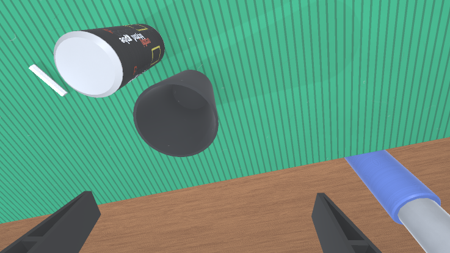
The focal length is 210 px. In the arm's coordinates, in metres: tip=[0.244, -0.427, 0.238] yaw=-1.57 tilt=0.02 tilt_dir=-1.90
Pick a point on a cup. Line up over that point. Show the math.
Cup: at (177, 114)
Where the gripper would land: (221, 78)
Error right in the image ≈ -0.063 m
Error up in the image ≈ -0.044 m
Image right, in the arm's axes = (cos(yaw), sin(yaw)) = (cos(-1.57), sin(-1.57)) = (0.001, -1.000)
Image up, in the arm's axes = (-sin(yaw), cos(yaw)) = (1.000, 0.001)
Move = error right × image right + error up × image up = -0.063 × (0.001, -1.000) + (-0.044) × (1.000, 0.001) = (-0.044, 0.063) m
Goal = tip + move = (0.244, -0.427) + (-0.044, 0.063) = (0.200, -0.364) m
Distance to move = √((-0.044)² + 0.063²) = 0.077 m
Lined up to begin with (within 0.02 m)? 0.077 ≥ 0.02, so no
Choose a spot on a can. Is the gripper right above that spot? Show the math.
Can: at (107, 57)
Where the gripper would land: (221, 78)
Error right in the image ≈ -0.083 m
Error up in the image ≈ 0.054 m
Image right, in the arm's axes = (cos(yaw), sin(yaw)) = (cos(-1.57), sin(-1.57)) = (0.001, -1.000)
Image up, in the arm's axes = (-sin(yaw), cos(yaw)) = (1.000, 0.001)
Move = error right × image right + error up × image up = -0.083 × (0.001, -1.000) + 0.054 × (1.000, 0.001) = (0.054, 0.083) m
Goal = tip + move = (0.244, -0.427) + (0.054, 0.083) = (0.298, -0.344) m
Distance to move = √(0.054² + 0.083²) = 0.099 m
Lined up (within 0.02 m)? 0.099 ≥ 0.02, so no
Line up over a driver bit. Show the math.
Driver bit: at (47, 80)
Where the gripper would land: (221, 78)
Error right in the image ≈ -0.247 m
Error up in the image ≈ 0.000 m
Image right, in the arm's axes = (cos(yaw), sin(yaw)) = (cos(-1.57), sin(-1.57)) = (0.001, -1.000)
Image up, in the arm's axes = (-sin(yaw), cos(yaw)) = (1.000, 0.001)
Move = error right × image right + error up × image up = -0.247 × (0.001, -1.000) + 0.000 × (1.000, 0.001) = (0.000, 0.247) m
Goal = tip + move = (0.244, -0.427) + (0.000, 0.247) = (0.244, -0.180) m
Distance to move = √(0.000² + 0.247²) = 0.247 m
Lined up to begin with (within 0.02 m)? 0.247 ≥ 0.02, so no
